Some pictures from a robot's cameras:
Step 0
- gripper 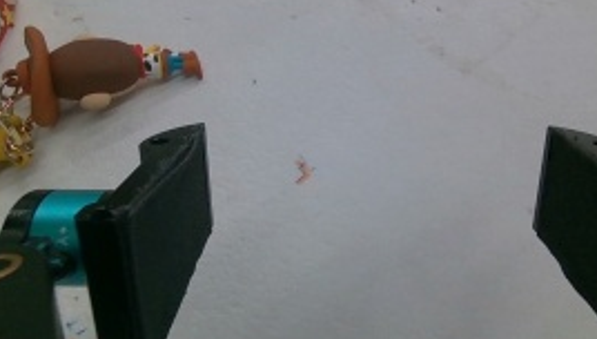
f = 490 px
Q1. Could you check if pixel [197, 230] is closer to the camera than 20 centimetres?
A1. yep

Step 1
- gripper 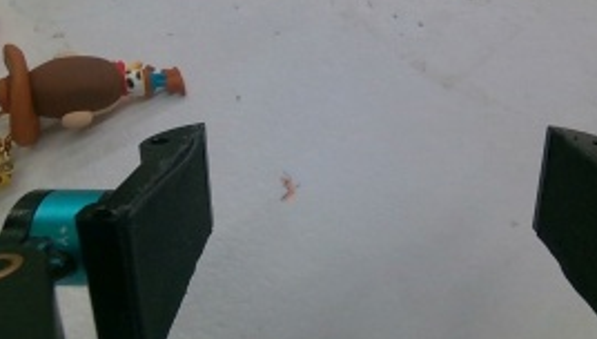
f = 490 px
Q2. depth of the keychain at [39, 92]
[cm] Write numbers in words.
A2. twenty centimetres

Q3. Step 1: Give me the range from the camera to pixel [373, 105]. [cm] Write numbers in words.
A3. twenty-one centimetres

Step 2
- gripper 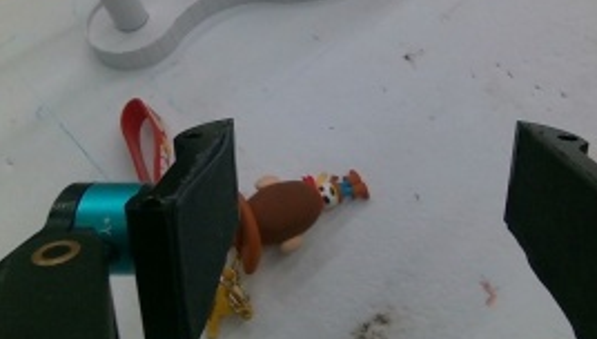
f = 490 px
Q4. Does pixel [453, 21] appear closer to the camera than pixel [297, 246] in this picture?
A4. nope

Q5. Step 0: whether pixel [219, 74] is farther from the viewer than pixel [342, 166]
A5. yep

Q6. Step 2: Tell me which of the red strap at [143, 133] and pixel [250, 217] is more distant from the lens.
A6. the red strap at [143, 133]

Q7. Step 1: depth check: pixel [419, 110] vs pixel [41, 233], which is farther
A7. pixel [419, 110]

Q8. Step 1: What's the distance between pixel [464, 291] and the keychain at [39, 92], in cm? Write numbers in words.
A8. eighteen centimetres

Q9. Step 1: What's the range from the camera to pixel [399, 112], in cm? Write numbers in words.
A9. twenty-one centimetres

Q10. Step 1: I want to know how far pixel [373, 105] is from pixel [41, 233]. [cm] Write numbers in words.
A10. sixteen centimetres

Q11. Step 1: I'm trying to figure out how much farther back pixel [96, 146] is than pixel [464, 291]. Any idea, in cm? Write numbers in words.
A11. four centimetres

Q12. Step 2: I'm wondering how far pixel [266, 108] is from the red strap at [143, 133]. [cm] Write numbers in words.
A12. seven centimetres

